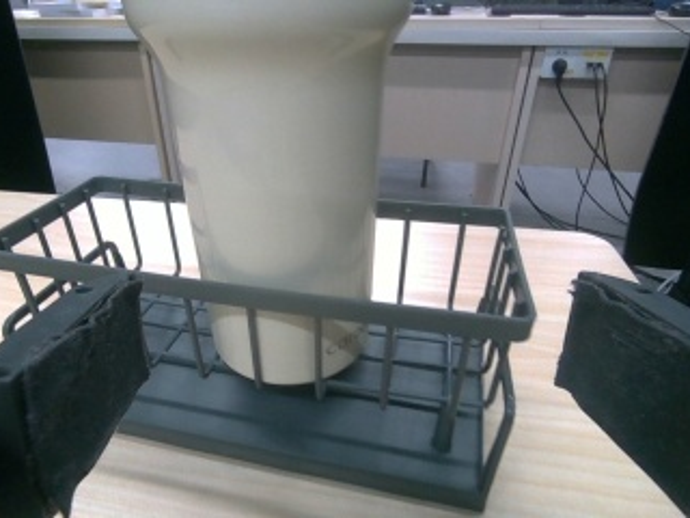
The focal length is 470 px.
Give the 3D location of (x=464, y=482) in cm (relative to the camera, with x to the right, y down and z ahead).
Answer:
(5.1, 9.6, 20.6)

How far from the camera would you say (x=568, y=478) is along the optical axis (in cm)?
23.1

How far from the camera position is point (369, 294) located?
8.20 inches

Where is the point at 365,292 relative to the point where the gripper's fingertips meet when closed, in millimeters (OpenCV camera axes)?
(9, 8, 91)

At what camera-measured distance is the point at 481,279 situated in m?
0.379

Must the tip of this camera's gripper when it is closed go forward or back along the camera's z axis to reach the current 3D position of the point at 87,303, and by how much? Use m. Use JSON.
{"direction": "back", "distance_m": 0.037}

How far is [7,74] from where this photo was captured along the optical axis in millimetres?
1167

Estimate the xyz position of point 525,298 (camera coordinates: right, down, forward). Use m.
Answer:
(0.064, 0.014, 0.172)

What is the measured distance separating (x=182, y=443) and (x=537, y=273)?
297 millimetres

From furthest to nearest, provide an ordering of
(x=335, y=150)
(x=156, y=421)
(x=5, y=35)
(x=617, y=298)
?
(x=5, y=35), (x=156, y=421), (x=335, y=150), (x=617, y=298)

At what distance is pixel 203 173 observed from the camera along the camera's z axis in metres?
0.162

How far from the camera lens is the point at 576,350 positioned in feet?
0.307

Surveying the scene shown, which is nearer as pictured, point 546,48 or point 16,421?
point 16,421

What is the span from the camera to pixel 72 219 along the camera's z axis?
454mm

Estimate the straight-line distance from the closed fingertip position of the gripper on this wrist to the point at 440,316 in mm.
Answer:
62

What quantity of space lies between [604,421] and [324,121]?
4.34 inches

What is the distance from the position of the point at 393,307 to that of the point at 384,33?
0.089 meters

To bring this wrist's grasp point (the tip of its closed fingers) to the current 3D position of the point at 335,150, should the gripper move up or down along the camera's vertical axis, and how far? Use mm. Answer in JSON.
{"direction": "up", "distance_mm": 43}

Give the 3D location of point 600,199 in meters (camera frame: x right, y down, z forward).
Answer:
(0.827, -0.193, 1.589)

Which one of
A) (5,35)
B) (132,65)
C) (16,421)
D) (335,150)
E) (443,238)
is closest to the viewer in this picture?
(16,421)

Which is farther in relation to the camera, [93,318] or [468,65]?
[468,65]

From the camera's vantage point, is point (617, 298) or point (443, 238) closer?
point (617, 298)

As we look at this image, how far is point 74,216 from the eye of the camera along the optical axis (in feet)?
1.500

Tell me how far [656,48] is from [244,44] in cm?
159.2

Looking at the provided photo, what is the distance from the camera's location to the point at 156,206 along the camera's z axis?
48.4 cm

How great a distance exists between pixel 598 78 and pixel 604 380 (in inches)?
62.16

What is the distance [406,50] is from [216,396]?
1.408 meters
